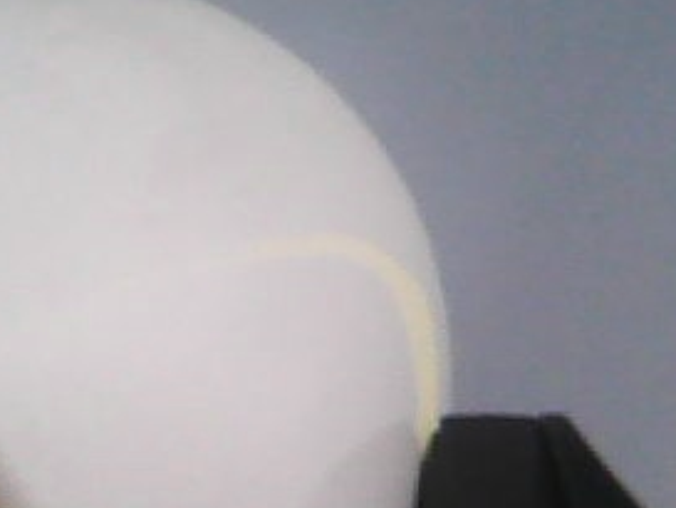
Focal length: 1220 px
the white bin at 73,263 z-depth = 8.7 cm.
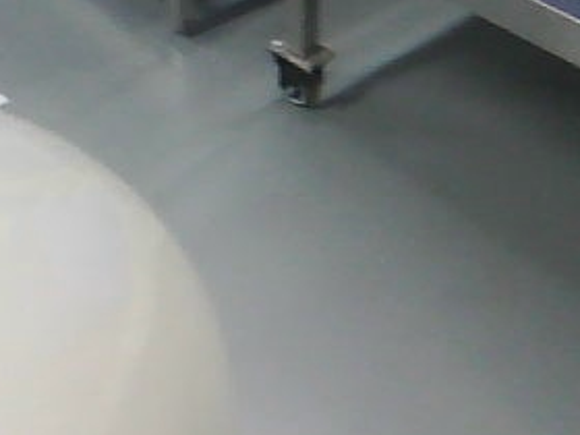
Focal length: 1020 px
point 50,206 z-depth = 13.0 cm.
